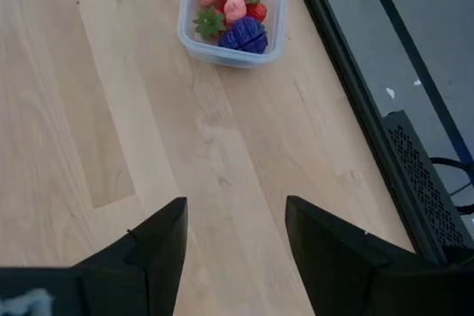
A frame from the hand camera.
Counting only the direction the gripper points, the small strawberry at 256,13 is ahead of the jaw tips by 307 millimetres.
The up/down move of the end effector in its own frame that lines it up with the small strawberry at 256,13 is 104 millimetres up.
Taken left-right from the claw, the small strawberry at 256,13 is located 49 millimetres to the right.
